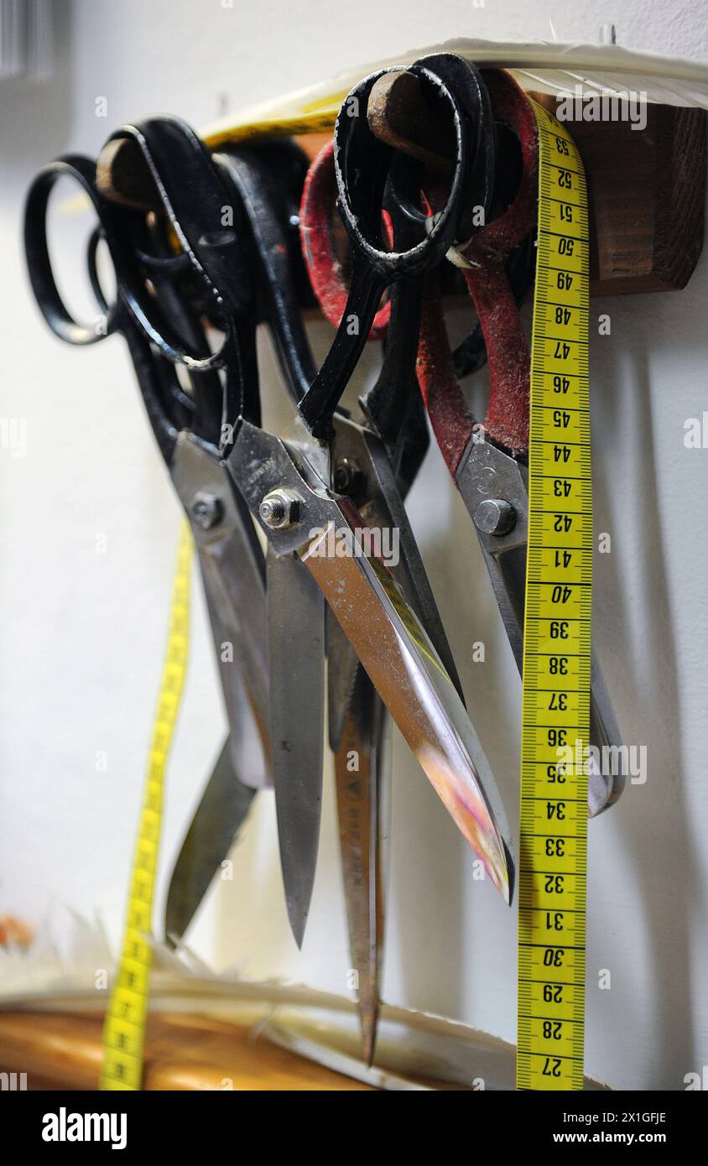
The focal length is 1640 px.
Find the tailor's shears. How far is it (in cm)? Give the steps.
Position in the image: (321, 510)
Endpoints: (350, 96), (507, 894)
Size in pixels = √((507 − 350)² + (894 − 96)²) = 813 px
True size ≈ 22.6 cm
Depth = focal length × true size / size in pixels = 1640 × 22.6 / 813 = 45.6 cm
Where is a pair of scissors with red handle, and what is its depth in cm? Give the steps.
Position in the image: (511, 379)
Endpoints: (487, 70), (593, 810)
Size in pixels = √((593 − 487)² + (810 − 70)²) = 748 px
True size ≈ 21.2 cm
Depth = focal length × true size / size in pixels = 1640 × 21.2 / 748 = 46.5 cm
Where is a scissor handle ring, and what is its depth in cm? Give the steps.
Position in the image: (370, 191)
Endpoints: (377, 72), (403, 275)
Size in pixels = √((403 − 377)² + (275 − 72)²) = 205 px
True size ≈ 5.6 cm
Depth = focal length × true size / size in pixels = 1640 × 5.6 / 205 = 44.8 cm
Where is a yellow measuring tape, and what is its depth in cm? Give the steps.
Position in the image: (543, 654)
Endpoints: (522, 1088), (564, 129)
Size in pixels = √((564 − 522)² + (1088 − 129)²) = 960 px
True size ≈ 26.2 cm
Depth = focal length × true size / size in pixels = 1640 × 26.2 / 960 = 44.8 cm
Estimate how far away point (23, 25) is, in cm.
61.3
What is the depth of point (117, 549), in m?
0.610
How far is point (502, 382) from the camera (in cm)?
46.6
